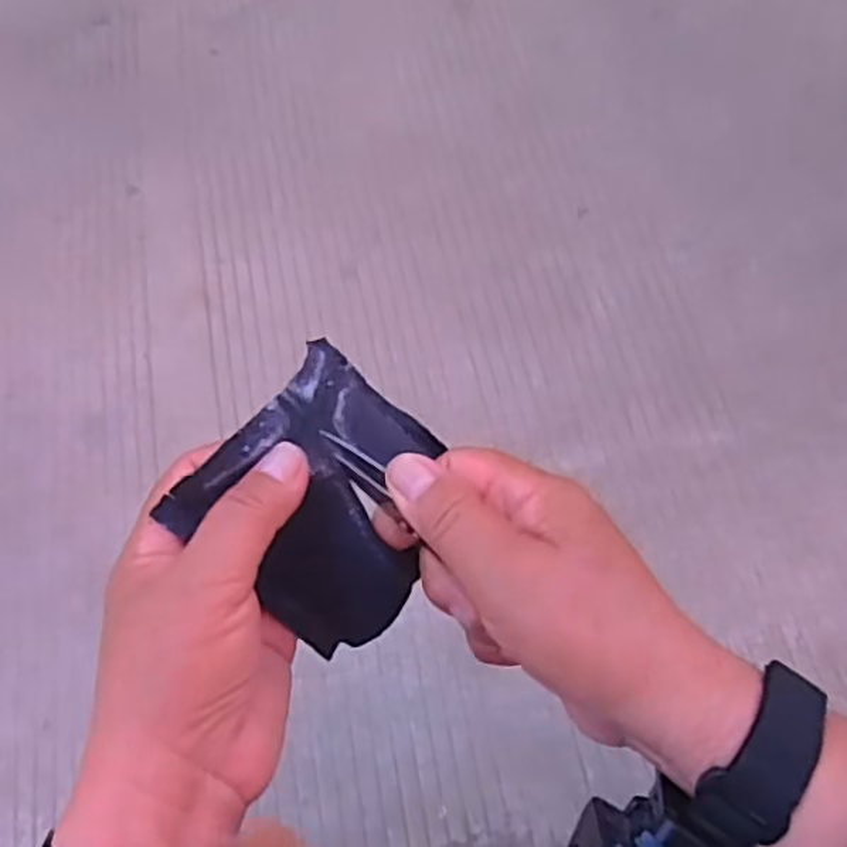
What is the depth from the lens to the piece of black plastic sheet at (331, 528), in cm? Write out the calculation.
Opposite edges: (224, 440), (406, 603)
Physical size across the line of sight ≈ 10.1 cm
Size in the image = √((406 − 224)² + (603 − 440)²) = 244 px
Focal length ≈ 830 px
Distance from the camera = focal length × physical size ÷ size in the image = 830 × 10.1 ÷ 244 = 34.4 cm
